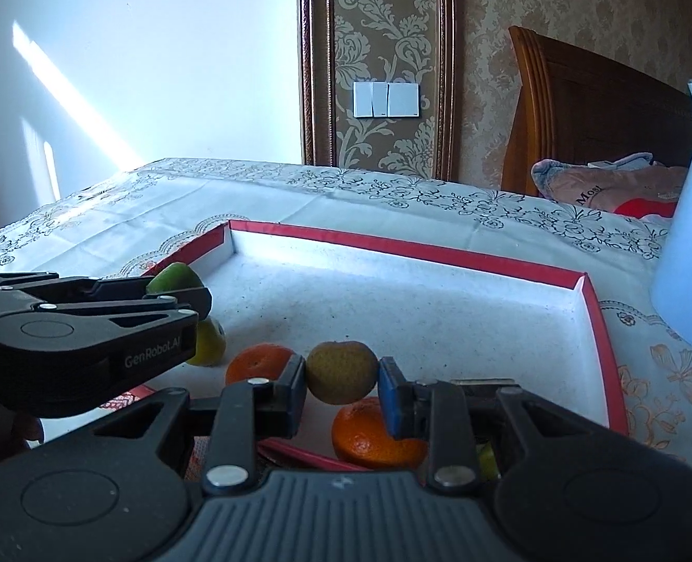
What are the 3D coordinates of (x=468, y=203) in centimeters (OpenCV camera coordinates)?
(16.5, -10.4, 49.8)

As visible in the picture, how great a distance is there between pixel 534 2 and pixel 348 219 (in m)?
1.127

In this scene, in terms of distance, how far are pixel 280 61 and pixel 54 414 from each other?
3.015ft

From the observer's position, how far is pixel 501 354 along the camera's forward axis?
238mm

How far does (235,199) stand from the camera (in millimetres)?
506

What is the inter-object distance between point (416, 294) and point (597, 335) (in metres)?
0.142

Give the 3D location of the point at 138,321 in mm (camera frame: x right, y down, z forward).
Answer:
(-76, 15, 127)

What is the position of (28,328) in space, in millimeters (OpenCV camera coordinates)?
(-94, 15, 86)

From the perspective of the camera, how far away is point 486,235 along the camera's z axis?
1.314 ft

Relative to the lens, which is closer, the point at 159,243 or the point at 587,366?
the point at 587,366

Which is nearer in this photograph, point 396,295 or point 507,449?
point 507,449

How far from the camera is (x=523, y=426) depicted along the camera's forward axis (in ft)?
0.227

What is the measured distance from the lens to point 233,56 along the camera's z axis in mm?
784

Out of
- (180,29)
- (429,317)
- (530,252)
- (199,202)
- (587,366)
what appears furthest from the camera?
(180,29)

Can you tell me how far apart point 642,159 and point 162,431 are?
5.423 ft

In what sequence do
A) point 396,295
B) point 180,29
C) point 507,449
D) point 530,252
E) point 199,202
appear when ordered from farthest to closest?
1. point 180,29
2. point 199,202
3. point 530,252
4. point 396,295
5. point 507,449

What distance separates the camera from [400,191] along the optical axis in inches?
20.97

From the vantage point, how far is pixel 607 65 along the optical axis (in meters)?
1.027

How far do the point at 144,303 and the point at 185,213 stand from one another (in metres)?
0.364

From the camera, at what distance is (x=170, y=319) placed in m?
0.133

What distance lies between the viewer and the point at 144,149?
84.8 centimetres

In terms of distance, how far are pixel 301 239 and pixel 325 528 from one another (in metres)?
0.298

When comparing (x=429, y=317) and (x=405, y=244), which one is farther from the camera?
(x=405, y=244)
